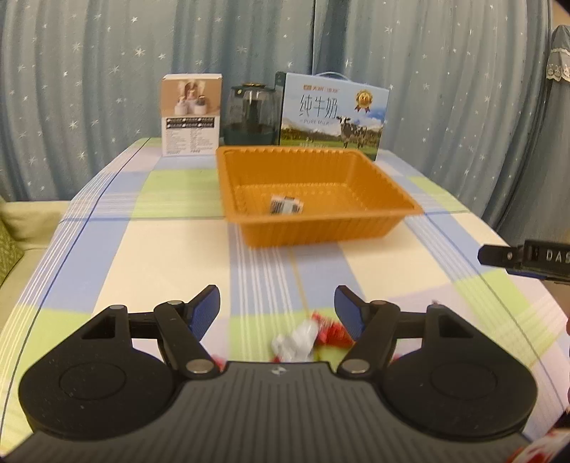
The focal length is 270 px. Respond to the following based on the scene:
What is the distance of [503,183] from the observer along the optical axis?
101.4 cm

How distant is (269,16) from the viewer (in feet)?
1.930

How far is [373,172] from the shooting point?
1.428 feet

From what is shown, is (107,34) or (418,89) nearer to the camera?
(107,34)

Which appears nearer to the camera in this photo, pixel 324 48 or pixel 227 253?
pixel 227 253

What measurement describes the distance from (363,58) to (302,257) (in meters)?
0.726

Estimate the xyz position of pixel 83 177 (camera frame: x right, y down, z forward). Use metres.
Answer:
(-0.687, -0.167, 0.744)

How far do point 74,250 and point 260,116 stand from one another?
0.467 m

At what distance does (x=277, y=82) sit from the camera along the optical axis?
57.6cm

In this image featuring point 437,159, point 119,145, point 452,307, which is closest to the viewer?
point 452,307

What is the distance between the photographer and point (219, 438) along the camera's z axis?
3.7 cm

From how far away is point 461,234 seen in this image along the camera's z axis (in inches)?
16.25

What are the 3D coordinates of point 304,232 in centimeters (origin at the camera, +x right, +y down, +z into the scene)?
(3.3, 0.9, 32.4)

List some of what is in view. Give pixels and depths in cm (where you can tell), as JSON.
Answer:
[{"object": "blue pure-milk carton", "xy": [333, 114], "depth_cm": 59.1}, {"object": "checked cloth", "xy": [143, 249], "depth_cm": 30.4}, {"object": "dark glass jar", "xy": [251, 114]}, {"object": "white wrapped snack", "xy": [296, 340], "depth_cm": 19.9}, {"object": "orange plastic basket", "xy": [356, 228], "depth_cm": 34.1}, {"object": "beige product box", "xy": [191, 114], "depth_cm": 52.8}]

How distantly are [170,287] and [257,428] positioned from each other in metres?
0.250

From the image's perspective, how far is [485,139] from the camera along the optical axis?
0.894 m

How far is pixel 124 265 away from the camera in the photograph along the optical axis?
27.7cm

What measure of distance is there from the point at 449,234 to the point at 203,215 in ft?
1.388
